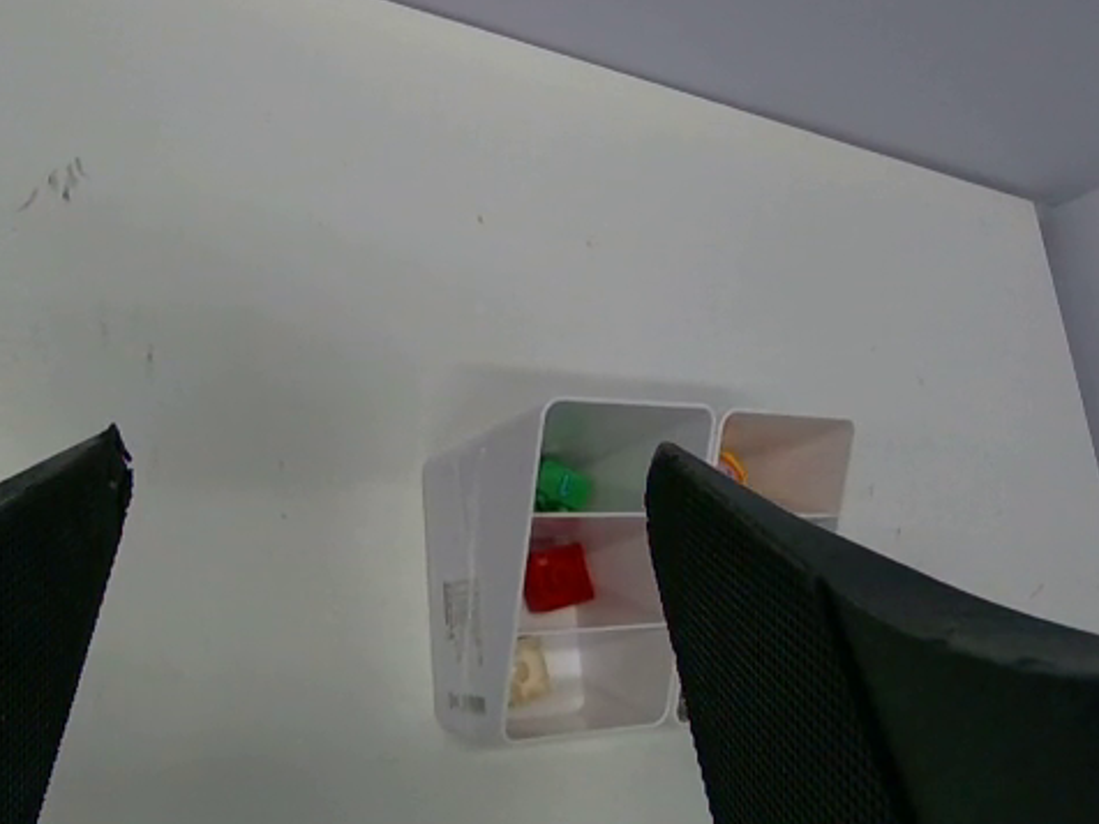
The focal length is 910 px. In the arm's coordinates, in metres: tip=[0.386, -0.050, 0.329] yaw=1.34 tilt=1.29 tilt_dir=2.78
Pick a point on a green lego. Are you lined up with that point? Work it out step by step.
Green lego: at (559, 483)
Spot straight below the gripper: (123, 611)
Gap right in the picture ≈ 0.216 m
Gap up in the picture ≈ 0.076 m
Picture right, in the arm's axes = (cos(yaw), sin(yaw)) = (cos(1.34), sin(1.34)) = (0.229, 0.973)
Picture up, in the arm's axes = (-sin(yaw), cos(yaw)) = (-0.973, 0.229)
Move = gap right × picture right + gap up × picture up = 0.216 × (0.229, 0.973) + 0.076 × (-0.973, 0.229) = (-0.024, 0.228) m
New position = tip + move = (0.386, -0.050) + (-0.024, 0.228) = (0.362, 0.178) m
Length of the move = √((-0.024)² + 0.228²) = 0.229 m
Lined up (within 0.02 m)? 0.229 ≥ 0.02, so no
